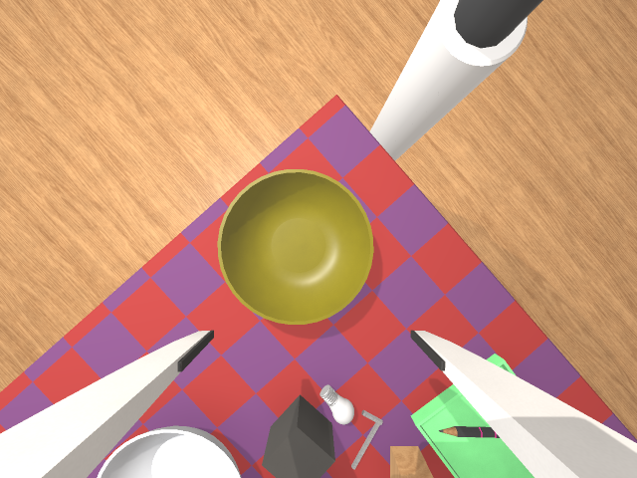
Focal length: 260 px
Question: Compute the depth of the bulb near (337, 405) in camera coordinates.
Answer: It's 25.7 centimeters away.

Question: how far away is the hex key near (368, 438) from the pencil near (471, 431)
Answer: roughly 10.5 centimeters

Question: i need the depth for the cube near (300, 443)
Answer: The depth is 22.9 centimeters.

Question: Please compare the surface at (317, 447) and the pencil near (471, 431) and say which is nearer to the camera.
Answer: The surface at (317, 447), by the look of it.

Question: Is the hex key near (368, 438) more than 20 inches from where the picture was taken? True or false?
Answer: false

